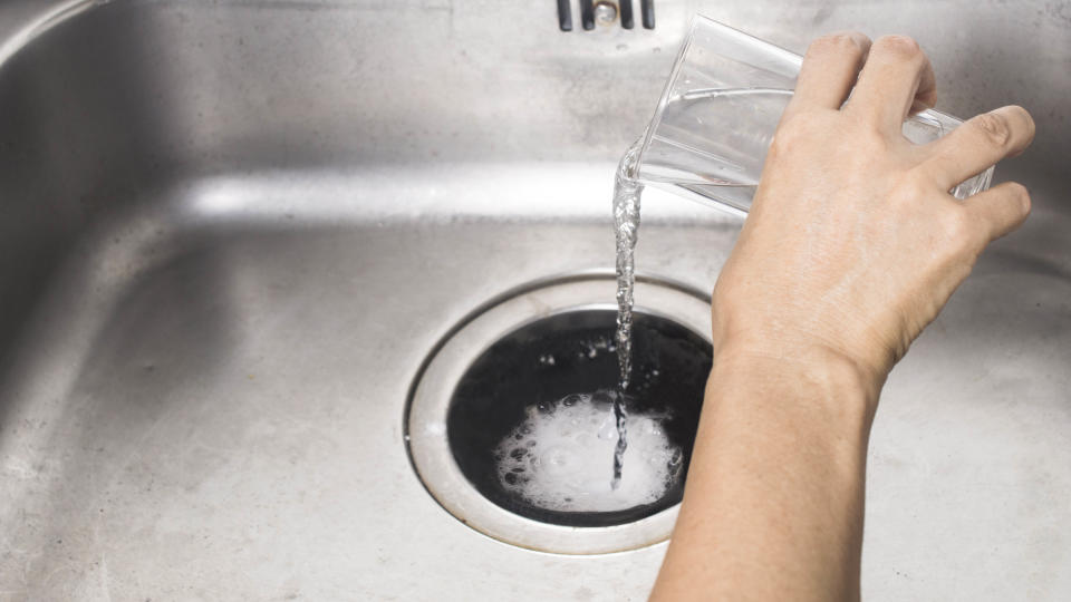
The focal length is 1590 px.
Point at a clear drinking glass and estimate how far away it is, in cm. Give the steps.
Location: (736, 119)
Edge pixels: (656, 116), (961, 123)
Apparent size = √((961 - 656)² + (123 - 116)²) = 305 px
Actual size ≈ 10.8 cm
Distance from the camera = focal length × actual size / apparent size = 1590 × 10.8 / 305 = 56.3 cm
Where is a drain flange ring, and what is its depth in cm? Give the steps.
Location: (476, 345)
Edge pixels: (465, 523), (606, 273)
Apparent size = √((606 - 465)² + (523 - 273)²) = 287 px
Actual size ≈ 11.5 cm
Distance from the camera = focal length × actual size / apparent size = 1590 × 11.5 / 287 = 63.7 cm
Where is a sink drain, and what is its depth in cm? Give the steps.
Location: (542, 390)
Edge pixels: (422, 479), (707, 339)
Apparent size = √((707 - 422)² + (479 - 339)²) = 318 px
Actual size ≈ 13.0 cm
Distance from the camera = focal length × actual size / apparent size = 1590 × 13.0 / 318 = 65.0 cm
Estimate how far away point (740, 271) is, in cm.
47.3
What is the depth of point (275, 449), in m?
0.622
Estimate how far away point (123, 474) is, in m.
0.614
